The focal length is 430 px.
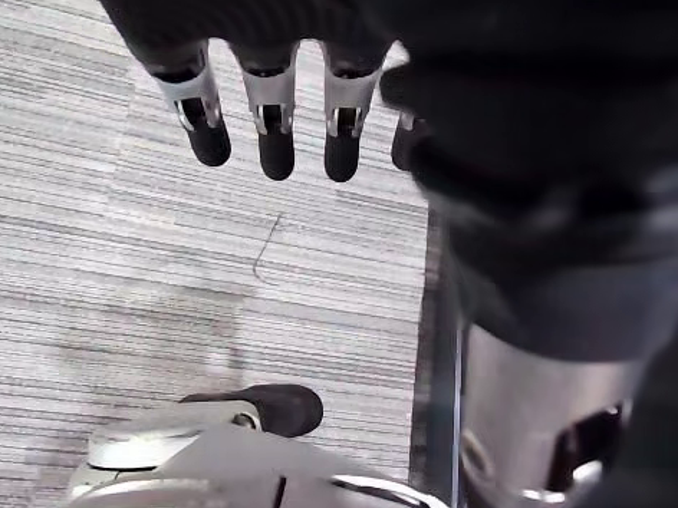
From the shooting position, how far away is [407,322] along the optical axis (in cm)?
61.3

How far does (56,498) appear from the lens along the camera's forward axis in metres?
0.465

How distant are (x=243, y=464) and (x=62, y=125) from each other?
22.23 inches

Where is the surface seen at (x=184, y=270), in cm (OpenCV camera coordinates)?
(-20.1, 2.1, 56.0)

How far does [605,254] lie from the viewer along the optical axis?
0.066 m

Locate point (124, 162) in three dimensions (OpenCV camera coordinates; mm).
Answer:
(-284, -121, 574)

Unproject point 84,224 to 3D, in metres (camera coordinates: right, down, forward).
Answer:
(-0.323, -0.037, 0.543)

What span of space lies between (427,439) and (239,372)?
264mm

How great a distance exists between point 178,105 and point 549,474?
0.153m

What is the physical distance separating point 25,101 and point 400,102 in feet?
2.161

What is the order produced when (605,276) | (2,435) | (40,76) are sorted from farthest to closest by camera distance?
(40,76) > (2,435) > (605,276)

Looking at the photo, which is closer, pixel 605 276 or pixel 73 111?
pixel 605 276

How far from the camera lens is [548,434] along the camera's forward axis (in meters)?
0.093

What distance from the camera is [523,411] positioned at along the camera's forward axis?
0.297ft

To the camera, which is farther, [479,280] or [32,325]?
[32,325]

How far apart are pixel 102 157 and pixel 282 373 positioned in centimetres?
36.9

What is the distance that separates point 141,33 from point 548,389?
0.358 feet

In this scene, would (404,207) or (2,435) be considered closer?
(2,435)

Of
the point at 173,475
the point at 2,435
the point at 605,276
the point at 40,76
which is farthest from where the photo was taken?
the point at 40,76

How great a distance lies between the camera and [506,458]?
3.97 inches

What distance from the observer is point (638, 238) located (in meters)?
0.064

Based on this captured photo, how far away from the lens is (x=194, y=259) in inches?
22.33

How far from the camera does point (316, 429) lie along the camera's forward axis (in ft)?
1.798
